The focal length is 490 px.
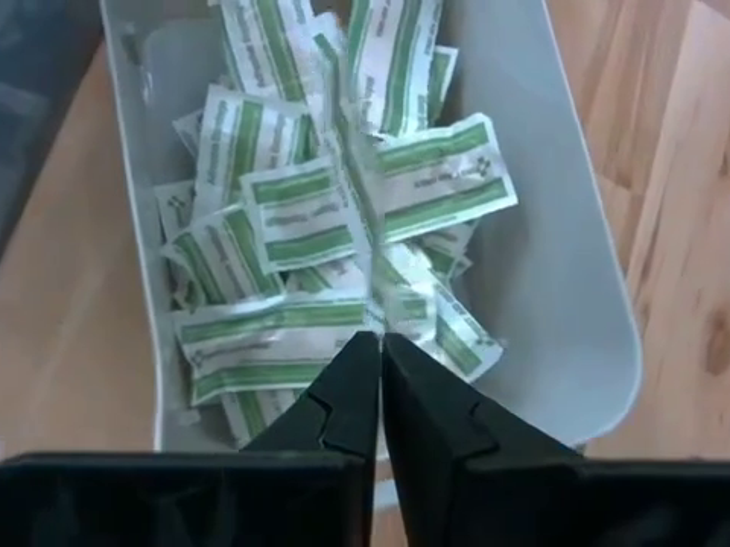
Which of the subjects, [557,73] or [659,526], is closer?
[659,526]

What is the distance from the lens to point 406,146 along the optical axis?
0.543 ft

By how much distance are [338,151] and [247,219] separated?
0.126ft

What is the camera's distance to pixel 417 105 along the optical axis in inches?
7.18

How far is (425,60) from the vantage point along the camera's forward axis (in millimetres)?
192

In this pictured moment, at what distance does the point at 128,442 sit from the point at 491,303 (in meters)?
0.149

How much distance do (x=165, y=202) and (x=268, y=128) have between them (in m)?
0.049

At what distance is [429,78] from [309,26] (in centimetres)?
5.3

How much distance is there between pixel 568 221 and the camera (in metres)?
0.165

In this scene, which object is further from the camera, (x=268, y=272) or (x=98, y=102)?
(x=98, y=102)

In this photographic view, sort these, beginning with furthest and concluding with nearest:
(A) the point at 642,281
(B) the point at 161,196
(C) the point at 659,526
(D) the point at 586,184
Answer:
(A) the point at 642,281, (B) the point at 161,196, (D) the point at 586,184, (C) the point at 659,526

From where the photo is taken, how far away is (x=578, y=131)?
0.155 meters

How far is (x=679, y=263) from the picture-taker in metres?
0.270

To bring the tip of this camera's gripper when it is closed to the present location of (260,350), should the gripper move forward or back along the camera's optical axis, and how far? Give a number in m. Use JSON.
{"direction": "forward", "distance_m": 0.054}

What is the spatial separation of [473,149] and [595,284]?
57 mm

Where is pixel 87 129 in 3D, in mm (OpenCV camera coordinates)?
(-110, -57, 189)

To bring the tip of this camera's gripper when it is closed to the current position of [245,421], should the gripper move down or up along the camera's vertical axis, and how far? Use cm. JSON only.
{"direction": "down", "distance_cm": 3.1}

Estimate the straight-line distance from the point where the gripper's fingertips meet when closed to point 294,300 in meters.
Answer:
0.062

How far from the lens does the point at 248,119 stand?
6.52 inches

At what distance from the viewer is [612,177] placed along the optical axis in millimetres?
265

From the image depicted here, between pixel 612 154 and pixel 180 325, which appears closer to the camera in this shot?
pixel 180 325

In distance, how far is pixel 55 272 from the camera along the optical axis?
0.178m

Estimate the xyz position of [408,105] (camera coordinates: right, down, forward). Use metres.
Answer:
(0.015, -0.061, 0.180)

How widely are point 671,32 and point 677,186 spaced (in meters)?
0.095

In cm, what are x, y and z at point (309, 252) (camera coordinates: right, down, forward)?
(-1.9, -0.7, 16.4)

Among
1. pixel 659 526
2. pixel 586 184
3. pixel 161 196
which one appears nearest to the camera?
pixel 659 526

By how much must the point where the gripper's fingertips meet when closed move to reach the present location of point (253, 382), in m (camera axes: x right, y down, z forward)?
(-0.042, 0.017, 0.054)
